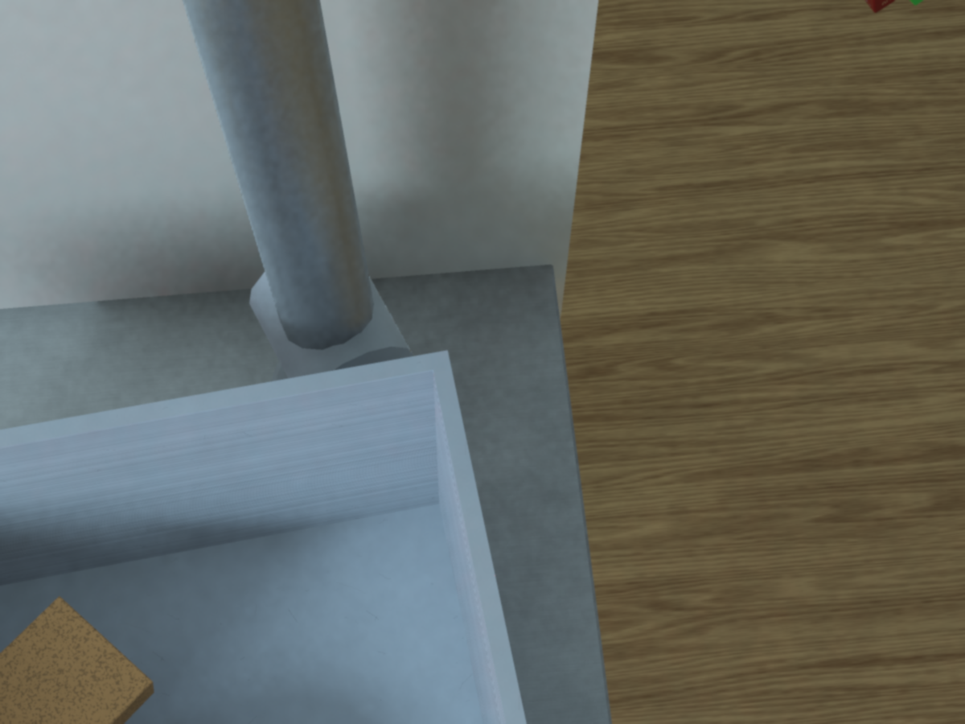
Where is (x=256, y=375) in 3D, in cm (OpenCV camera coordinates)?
(-15.6, 0.9, 112.3)

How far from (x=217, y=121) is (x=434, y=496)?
28.4 cm

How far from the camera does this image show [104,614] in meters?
1.049

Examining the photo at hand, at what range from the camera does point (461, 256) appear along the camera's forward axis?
1137 millimetres

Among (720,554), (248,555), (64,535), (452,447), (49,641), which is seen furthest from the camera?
(720,554)

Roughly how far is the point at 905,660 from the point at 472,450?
1070mm

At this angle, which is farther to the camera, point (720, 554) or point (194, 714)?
point (720, 554)

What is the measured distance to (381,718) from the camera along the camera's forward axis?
102.2 centimetres

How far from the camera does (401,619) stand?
104.9cm

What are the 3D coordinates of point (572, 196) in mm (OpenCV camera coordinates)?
(60, -109, 1076)

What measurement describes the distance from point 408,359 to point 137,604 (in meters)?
0.292

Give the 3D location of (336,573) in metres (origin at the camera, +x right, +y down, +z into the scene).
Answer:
(-0.095, 0.138, 1.061)

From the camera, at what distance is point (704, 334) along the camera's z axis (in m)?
2.165

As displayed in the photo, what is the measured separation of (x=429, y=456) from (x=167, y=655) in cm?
21.5

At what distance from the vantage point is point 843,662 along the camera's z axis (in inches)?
78.04

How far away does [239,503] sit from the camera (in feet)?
3.306

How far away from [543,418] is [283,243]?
32.5cm

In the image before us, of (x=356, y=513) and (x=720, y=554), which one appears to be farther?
(x=720, y=554)

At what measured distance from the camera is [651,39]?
2361 mm

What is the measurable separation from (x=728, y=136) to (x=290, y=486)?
1.430 meters

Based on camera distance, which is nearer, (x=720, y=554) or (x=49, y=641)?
(x=49, y=641)

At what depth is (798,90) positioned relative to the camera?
7.633ft

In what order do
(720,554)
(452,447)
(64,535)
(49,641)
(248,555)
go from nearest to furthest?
1. (452,447)
2. (49,641)
3. (64,535)
4. (248,555)
5. (720,554)
